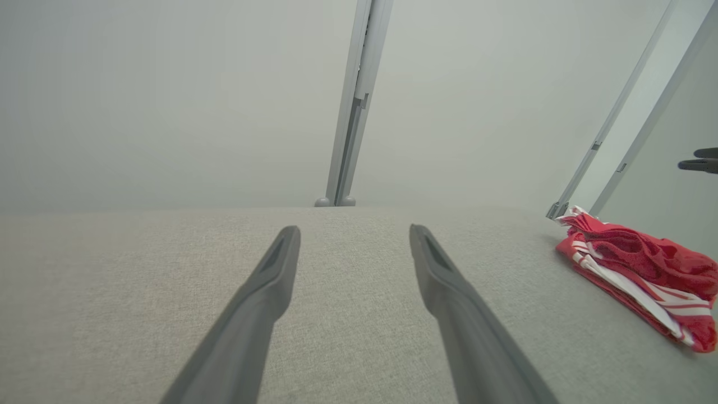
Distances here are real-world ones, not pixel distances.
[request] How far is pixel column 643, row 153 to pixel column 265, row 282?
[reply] About 161.5 cm
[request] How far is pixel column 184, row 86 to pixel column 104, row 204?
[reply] About 27.5 cm
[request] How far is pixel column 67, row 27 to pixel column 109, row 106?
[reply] About 11.8 cm
